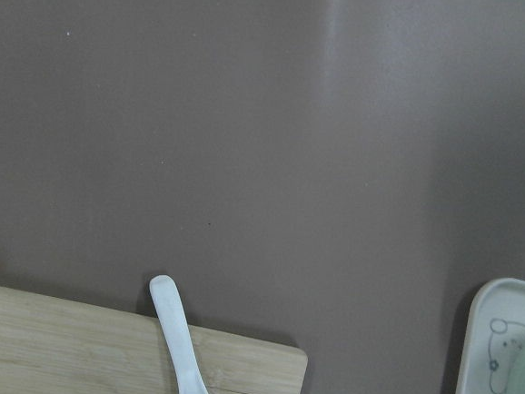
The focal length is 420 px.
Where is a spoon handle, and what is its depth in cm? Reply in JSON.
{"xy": [163, 286], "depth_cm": 27.9}
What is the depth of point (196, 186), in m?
0.297
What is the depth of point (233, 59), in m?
0.304
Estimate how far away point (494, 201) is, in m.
0.365
